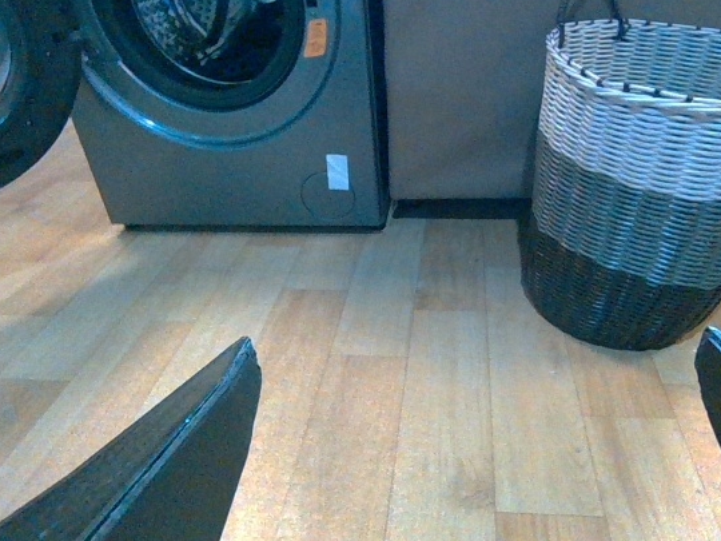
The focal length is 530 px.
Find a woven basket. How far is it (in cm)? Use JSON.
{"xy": [685, 139], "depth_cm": 64.7}
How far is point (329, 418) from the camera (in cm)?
74.8
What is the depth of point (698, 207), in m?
0.68
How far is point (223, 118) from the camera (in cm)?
97.4
